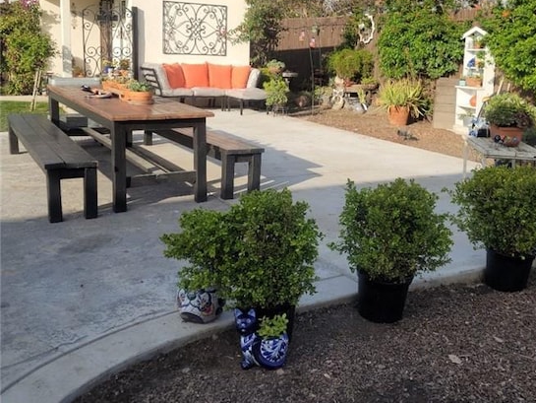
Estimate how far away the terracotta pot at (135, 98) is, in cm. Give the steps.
Edges: (121, 96), (153, 98)
Physical size ≈ 30.0 cm
Size in the image = √((153 - 121)² + (98 - 96)²) = 32 px
Focal length ≈ 550 px
Distance from the camera = focal length · physical size / size in the image = 550 · 30.0 / 32 = 515.6 cm
